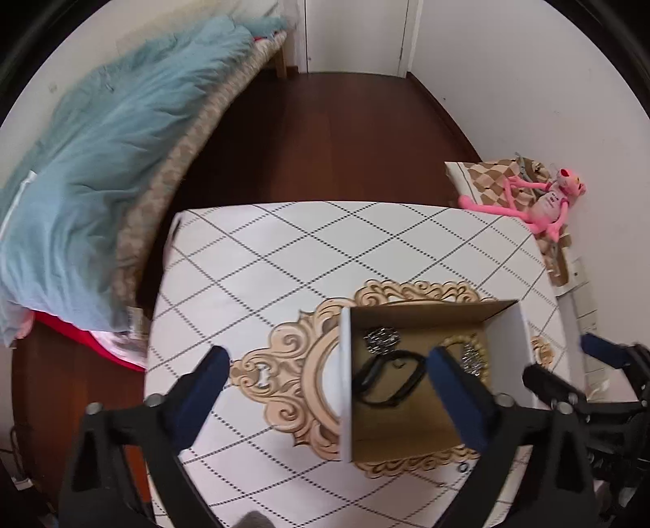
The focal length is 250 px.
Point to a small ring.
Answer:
(462,468)

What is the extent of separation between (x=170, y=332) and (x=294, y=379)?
0.156m

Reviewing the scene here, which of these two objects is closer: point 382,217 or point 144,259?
point 382,217

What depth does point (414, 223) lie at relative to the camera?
0.314 metres

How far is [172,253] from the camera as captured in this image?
292 mm

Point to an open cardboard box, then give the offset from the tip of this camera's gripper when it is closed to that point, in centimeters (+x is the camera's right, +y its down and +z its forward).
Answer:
[503,321], offset (18.6, 1.2, 8.1)

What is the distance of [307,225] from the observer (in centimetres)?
31.0

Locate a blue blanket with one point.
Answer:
(101, 142)

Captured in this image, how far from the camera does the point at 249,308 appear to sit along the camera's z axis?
0.859ft

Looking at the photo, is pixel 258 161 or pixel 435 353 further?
pixel 258 161

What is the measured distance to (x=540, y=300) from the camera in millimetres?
265

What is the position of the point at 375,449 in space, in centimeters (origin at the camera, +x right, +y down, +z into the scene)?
(4.0, 14.3, 16.8)

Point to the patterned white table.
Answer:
(284,264)

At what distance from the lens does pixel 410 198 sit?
94.3cm

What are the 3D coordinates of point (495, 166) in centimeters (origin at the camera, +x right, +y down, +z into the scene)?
(59.1, -38.5, 66.6)

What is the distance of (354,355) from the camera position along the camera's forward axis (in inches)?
9.34

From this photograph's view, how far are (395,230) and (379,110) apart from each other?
1.395 m

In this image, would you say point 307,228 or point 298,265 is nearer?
point 298,265

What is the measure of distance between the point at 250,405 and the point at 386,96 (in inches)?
75.11

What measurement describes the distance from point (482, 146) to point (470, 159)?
117 mm

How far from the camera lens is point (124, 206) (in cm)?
28.8
